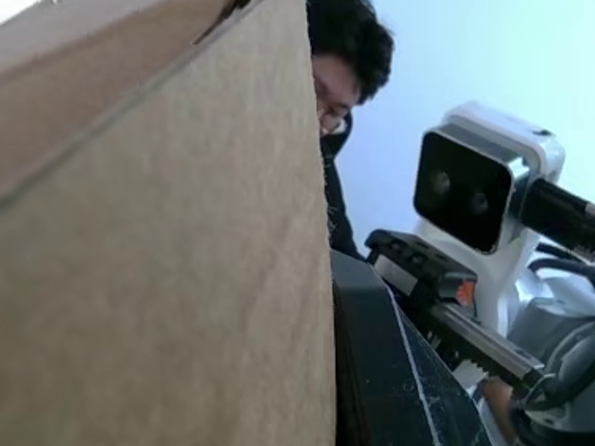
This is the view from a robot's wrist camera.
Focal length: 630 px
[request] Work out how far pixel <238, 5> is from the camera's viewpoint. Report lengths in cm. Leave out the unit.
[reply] 6.4
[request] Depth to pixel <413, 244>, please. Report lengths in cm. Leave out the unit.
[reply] 24.1
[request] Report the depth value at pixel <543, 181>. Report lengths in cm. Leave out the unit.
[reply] 21.2
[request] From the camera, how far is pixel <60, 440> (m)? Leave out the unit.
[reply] 0.047
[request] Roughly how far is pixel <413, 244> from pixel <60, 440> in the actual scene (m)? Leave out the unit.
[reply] 0.204
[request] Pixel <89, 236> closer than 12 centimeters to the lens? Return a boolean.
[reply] True
